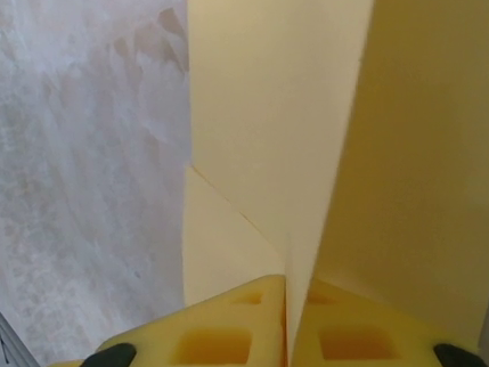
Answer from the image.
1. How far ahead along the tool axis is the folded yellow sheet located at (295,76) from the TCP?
3.0 cm
